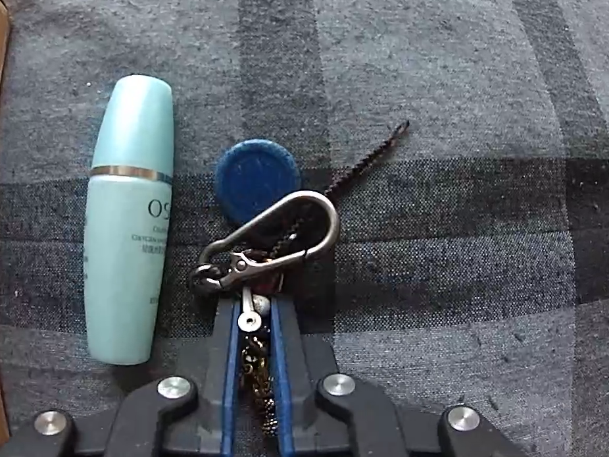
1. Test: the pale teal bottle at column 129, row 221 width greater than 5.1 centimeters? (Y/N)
N.
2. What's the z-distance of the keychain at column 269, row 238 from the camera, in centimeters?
11.7
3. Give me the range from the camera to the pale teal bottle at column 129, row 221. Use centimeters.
10.9
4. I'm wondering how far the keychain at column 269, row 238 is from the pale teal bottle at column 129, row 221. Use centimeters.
4.0
